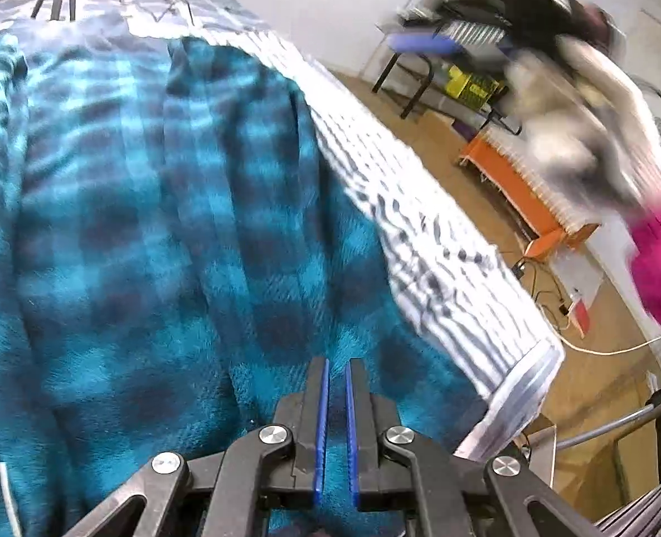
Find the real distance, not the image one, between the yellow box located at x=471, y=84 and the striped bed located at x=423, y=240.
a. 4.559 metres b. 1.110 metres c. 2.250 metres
c
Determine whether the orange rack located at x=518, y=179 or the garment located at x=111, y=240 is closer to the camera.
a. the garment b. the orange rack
a
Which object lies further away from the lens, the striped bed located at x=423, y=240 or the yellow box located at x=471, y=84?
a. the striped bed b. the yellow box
b
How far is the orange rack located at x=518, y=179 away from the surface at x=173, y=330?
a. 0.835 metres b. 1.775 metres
b
